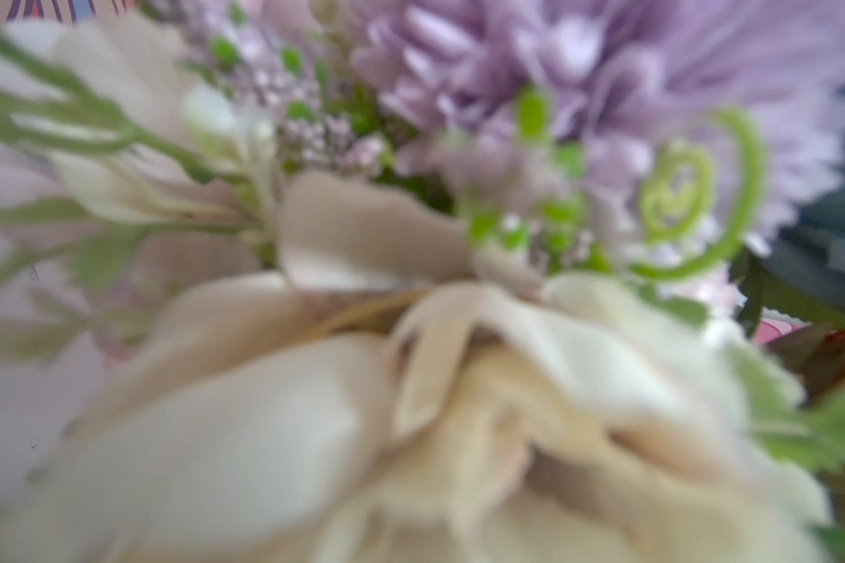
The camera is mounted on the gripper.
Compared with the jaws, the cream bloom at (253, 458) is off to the left.
